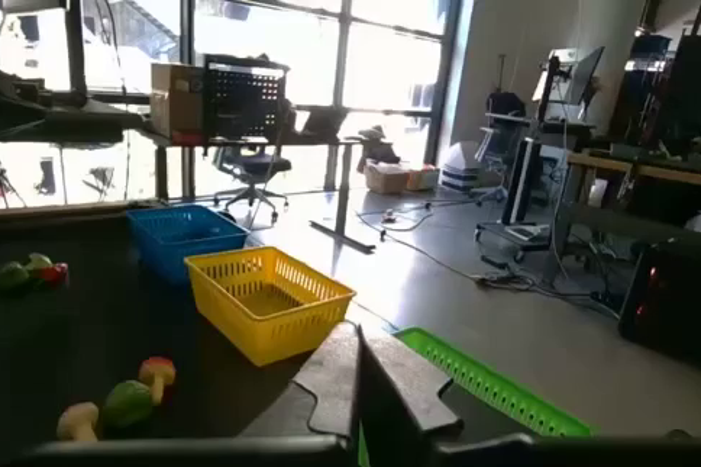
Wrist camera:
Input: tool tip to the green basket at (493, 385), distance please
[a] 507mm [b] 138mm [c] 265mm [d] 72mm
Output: c
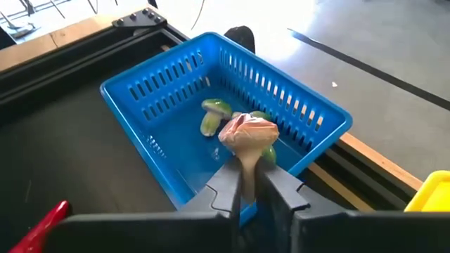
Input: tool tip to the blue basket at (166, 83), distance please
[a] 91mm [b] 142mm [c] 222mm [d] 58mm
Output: b
